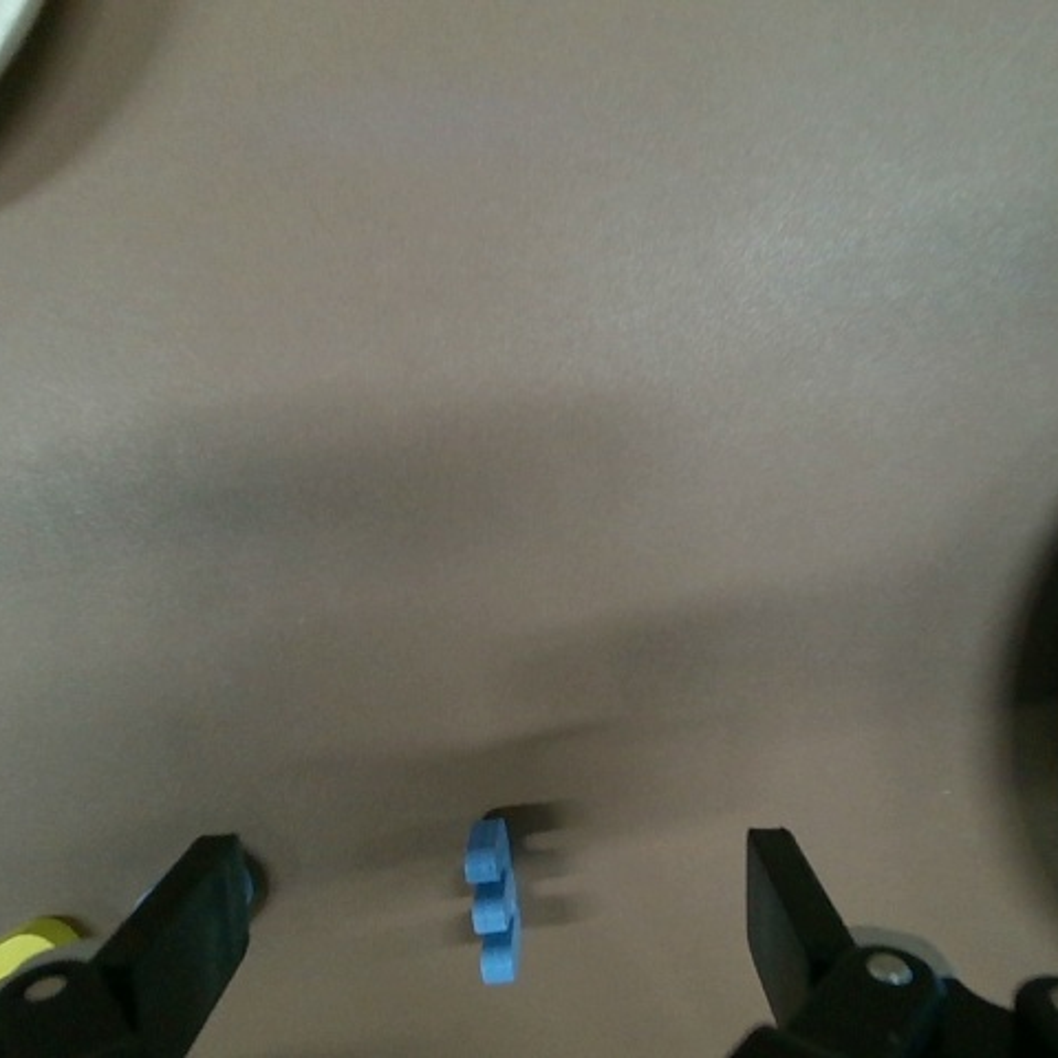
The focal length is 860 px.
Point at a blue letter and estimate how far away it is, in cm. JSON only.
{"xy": [492, 895], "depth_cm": 20.8}
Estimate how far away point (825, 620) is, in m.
0.216
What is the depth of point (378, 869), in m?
0.228
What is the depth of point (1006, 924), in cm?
23.0
